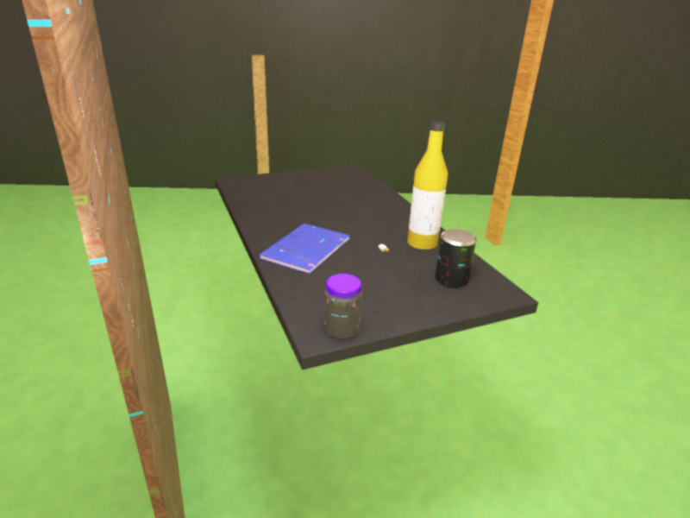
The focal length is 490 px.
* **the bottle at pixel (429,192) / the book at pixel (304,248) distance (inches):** 13
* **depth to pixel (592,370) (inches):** 87
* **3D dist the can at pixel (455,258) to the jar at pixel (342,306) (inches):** 12
